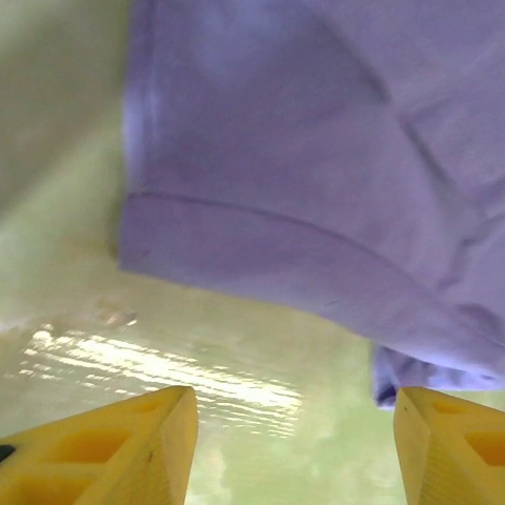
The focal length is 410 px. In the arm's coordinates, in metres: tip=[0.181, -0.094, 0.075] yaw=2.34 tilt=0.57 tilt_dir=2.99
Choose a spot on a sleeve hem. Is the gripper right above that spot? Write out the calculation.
Sleeve hem: at (248, 216)
Spot straight below the gripper: (217, 304)
Error right in the image ≈ 0.012 m
Error up in the image ≈ 0.033 m
Image right, in the arm's axes = (cos(yaw), sin(yaw)) = (cos(2.34), sin(2.34)) = (-0.696, 0.718)
Image up, in the arm's axes = (-sin(yaw), cos(yaw)) = (-0.718, -0.696)
Move = error right × image right + error up × image up = 0.012 × (-0.696, 0.718) + 0.033 × (-0.718, -0.696) = (-0.032, -0.014) m
Goal = tip + move = (0.181, -0.094) + (-0.032, -0.014) = (0.149, -0.108) m
Distance to move = √((-0.032)² + (-0.014)²) = 0.035 m
Lined up (within 0.02 m)? 0.035 ≥ 0.02, so no
